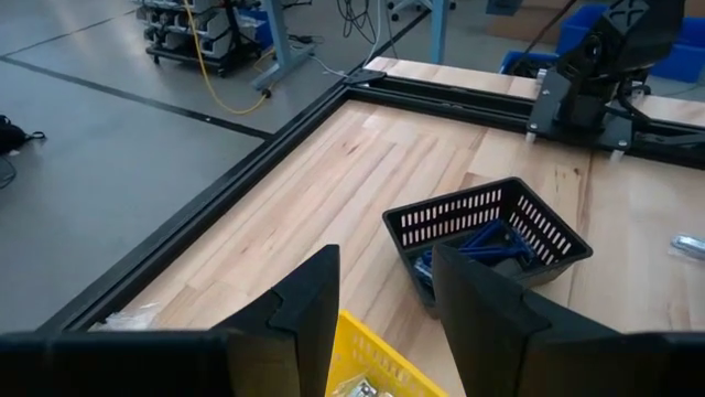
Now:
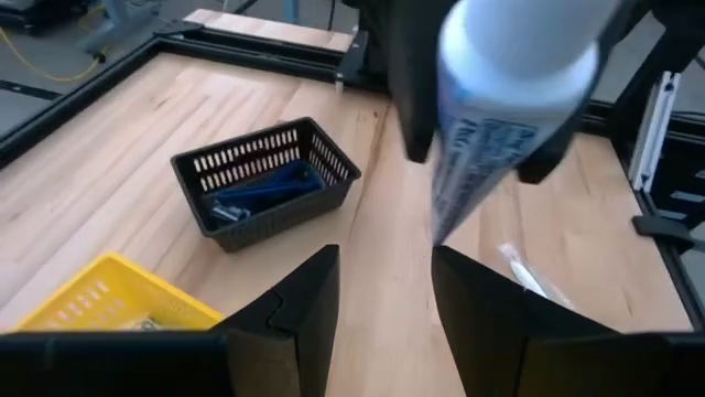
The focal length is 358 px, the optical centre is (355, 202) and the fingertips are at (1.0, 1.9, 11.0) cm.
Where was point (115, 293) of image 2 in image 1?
[335, 348]
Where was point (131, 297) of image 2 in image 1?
[348, 353]
